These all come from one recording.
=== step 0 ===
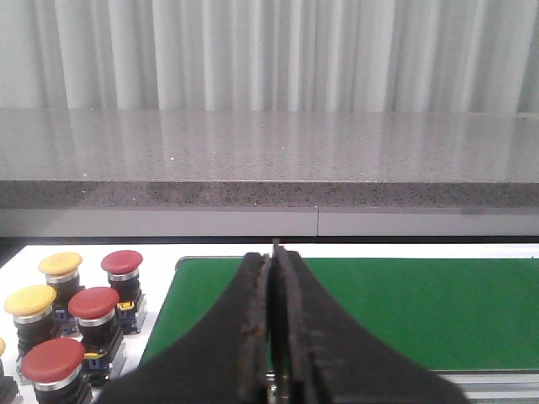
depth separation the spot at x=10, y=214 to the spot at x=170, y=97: 46.8 centimetres
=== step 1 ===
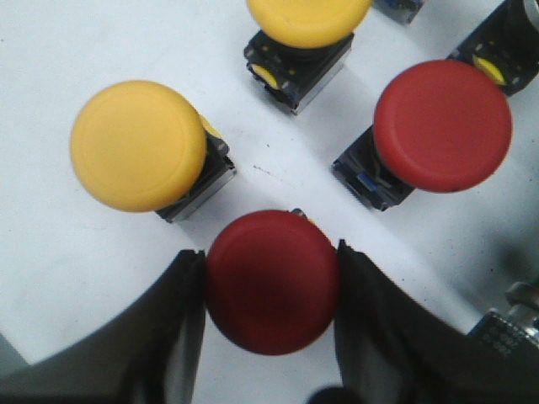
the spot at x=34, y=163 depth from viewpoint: 19.2 centimetres
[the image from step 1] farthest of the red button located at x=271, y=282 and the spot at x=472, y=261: the spot at x=472, y=261
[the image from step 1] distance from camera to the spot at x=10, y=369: 18.3 centimetres
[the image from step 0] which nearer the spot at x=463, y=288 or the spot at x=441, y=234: the spot at x=463, y=288
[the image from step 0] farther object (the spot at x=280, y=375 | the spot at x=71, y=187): the spot at x=71, y=187
